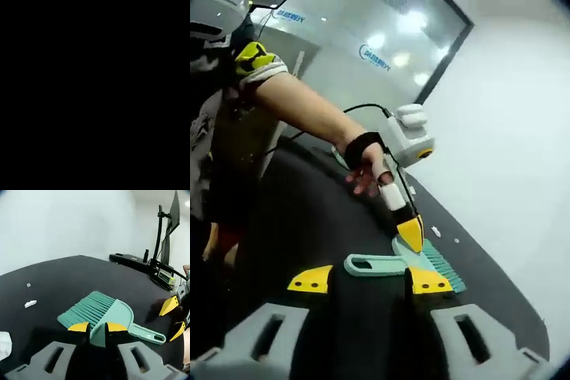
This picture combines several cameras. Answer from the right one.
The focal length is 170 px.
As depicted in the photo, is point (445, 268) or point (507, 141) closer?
point (445, 268)

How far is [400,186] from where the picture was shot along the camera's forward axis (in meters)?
0.220

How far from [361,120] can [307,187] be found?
3.150 feet

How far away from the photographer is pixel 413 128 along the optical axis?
0.710 feet

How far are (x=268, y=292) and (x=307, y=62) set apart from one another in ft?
3.586

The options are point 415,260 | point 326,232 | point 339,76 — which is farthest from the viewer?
point 339,76

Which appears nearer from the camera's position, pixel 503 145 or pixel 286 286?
pixel 286 286

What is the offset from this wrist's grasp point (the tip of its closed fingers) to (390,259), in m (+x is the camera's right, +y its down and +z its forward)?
(0.007, 0.023, 0.048)

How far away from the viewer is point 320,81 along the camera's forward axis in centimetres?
81.0

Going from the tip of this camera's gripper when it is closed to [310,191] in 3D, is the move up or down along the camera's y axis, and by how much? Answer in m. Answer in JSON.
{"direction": "up", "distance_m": 0.054}

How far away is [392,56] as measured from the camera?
2.761 ft

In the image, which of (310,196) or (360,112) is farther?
(360,112)

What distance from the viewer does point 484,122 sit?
66.3cm

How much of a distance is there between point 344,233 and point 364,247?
28 mm

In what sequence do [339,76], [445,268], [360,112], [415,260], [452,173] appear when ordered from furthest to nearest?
[360,112] > [339,76] > [452,173] > [445,268] > [415,260]

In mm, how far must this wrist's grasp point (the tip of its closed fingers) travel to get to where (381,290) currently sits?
40

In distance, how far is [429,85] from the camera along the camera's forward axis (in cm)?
101.9

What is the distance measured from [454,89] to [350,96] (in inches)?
26.74

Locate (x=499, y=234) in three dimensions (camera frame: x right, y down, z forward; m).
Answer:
(0.457, 0.169, 0.502)

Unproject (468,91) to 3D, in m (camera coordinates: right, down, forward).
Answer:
(0.539, -0.585, 0.765)

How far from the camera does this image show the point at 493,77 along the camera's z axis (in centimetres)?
62.7

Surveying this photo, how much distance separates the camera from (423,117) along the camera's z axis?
0.682 feet

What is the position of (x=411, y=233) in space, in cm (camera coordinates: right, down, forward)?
(4.1, 5.4, 20.3)

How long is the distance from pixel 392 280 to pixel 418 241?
6.5 centimetres

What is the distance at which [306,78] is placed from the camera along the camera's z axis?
2.521 ft

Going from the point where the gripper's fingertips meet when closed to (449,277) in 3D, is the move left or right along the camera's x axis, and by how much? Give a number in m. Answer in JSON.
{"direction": "right", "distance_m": 0.098}

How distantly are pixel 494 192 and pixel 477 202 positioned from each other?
89 millimetres
